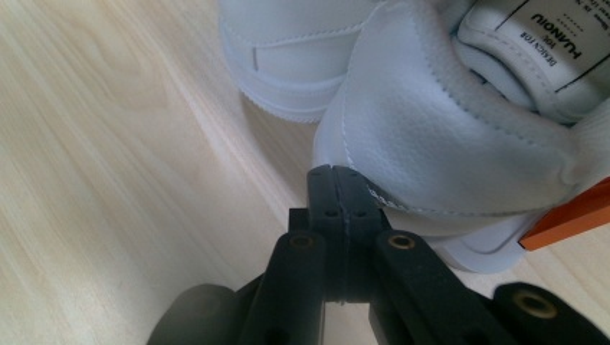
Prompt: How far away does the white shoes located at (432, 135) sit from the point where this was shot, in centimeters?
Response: 6.8 centimetres.

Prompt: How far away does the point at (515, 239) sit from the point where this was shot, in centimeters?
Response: 15.8 centimetres.

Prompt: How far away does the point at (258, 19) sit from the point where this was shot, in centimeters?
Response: 11.9 centimetres.

